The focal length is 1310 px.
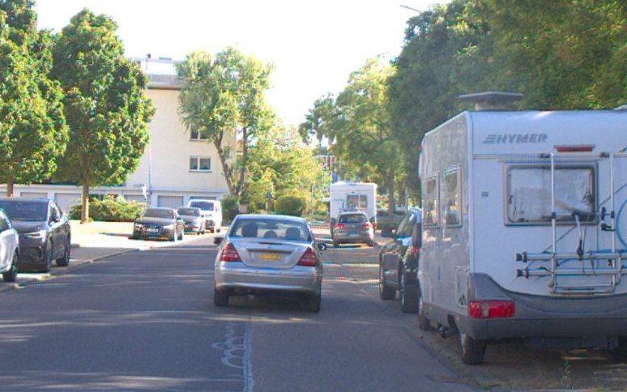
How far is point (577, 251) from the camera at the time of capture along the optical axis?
1322 centimetres

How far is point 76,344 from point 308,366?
276cm

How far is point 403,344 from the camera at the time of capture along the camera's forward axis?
52.7 feet

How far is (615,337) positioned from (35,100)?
41.9m

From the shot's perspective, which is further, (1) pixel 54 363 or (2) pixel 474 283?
(2) pixel 474 283

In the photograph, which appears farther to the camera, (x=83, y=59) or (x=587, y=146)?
(x=83, y=59)

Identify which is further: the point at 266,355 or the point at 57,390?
the point at 266,355

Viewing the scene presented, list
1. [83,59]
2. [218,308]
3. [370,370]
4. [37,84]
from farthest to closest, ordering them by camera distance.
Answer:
1. [83,59]
2. [37,84]
3. [218,308]
4. [370,370]

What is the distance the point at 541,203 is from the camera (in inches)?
536

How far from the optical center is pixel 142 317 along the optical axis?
1762 centimetres

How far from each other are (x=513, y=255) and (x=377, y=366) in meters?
1.79

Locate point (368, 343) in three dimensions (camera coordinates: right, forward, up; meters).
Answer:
(0.66, 15.82, -1.70)

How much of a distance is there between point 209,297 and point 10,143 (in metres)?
31.5

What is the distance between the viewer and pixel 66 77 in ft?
232

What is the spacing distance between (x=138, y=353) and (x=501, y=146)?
4241 millimetres

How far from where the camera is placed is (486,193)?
13.6 m

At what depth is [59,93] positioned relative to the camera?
64254mm

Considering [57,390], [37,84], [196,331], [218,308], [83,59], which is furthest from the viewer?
[83,59]

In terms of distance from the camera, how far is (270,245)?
63.2 feet

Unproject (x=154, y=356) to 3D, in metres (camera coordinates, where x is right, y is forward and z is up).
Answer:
(-1.61, 13.13, -1.55)

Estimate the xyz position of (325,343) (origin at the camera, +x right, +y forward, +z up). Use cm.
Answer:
(14, 1557, -167)

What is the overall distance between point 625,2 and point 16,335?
28.1 ft

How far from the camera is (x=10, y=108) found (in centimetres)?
5105
